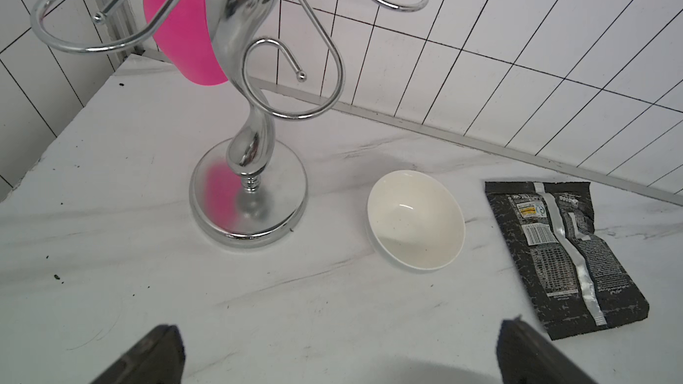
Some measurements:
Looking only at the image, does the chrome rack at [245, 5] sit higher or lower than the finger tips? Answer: Higher.
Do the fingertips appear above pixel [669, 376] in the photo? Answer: Yes.
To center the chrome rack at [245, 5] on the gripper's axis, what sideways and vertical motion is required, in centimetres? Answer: 6 cm left and 7 cm up.
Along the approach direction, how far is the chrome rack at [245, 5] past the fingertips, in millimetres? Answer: 181 mm.
